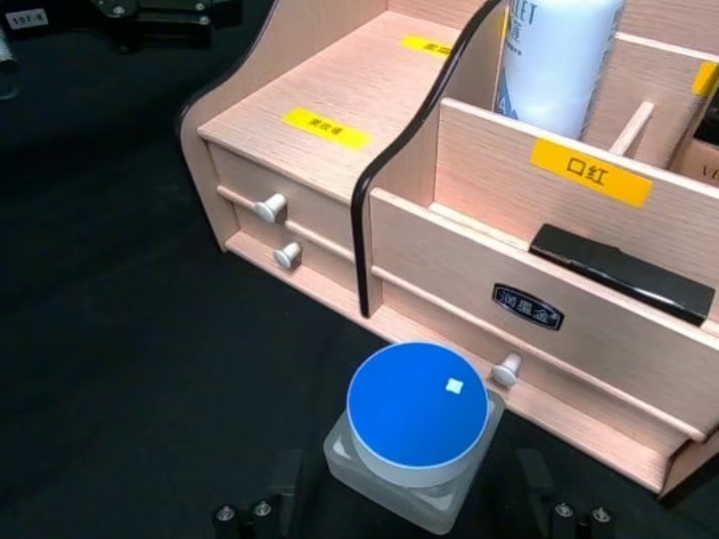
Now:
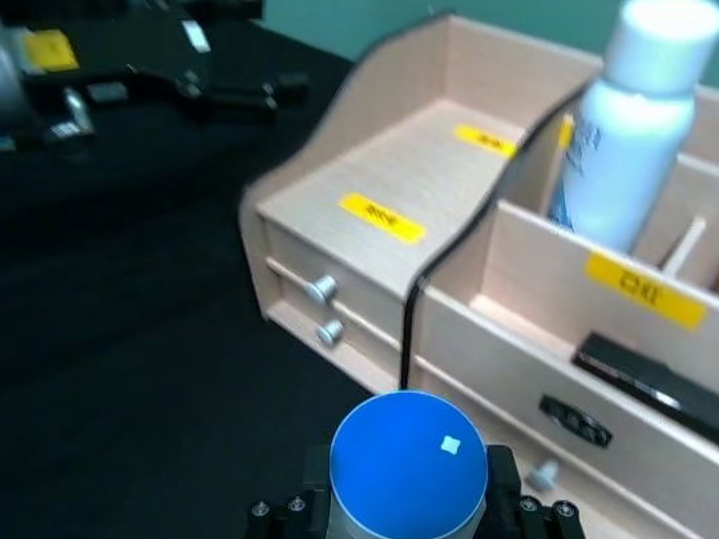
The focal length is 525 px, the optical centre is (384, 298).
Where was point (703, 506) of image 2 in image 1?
[654, 374]
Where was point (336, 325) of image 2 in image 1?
[293, 247]
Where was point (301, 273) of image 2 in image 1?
[250, 195]
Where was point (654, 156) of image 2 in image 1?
[591, 27]
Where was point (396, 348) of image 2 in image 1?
[352, 259]
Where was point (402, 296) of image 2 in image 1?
[348, 201]
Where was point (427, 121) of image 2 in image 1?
[372, 34]
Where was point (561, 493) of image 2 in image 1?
[523, 386]
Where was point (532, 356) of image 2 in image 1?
[479, 243]
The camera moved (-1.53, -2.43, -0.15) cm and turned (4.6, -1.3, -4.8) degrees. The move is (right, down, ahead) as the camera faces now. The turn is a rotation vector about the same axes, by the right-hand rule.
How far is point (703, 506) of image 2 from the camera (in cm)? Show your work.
Match in image 1: (654, 374)
Lens distortion: small
With the camera's turn undone = (654, 374) rotated by (-4.6, 1.3, 4.8) degrees = (665, 442)
Disparity in y = 442 − 506 = -64 px
Pixels from centre = 442 − 298 = 144 px
Depth = (focal length × move down − pixels from centre × move ahead) / disparity = (525 × (-2.43) − 144 × (-0.15)) / (-64) = (-1275.75 − (-21.6)) / (-64) = -1254.15 / (-64) = 19.6 cm
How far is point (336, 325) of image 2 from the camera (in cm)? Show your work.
Match in image 1: (293, 247)
Lens distortion: small
With the camera's turn undone = (293, 247) rotated by (-4.6, 1.3, 4.8) degrees = (308, 283)
Disparity in y = 283 − 325 = -42 px
Pixels from centre = 283 − 298 = -15 px
Depth = (focal length × move down − pixels from centre × move ahead) / disparity = (525 × (-2.43) − (-15) × (-0.15)) / (-42) = (-1275.75 − 2.25) / (-42) = -1278 / (-42) = 30.4 cm
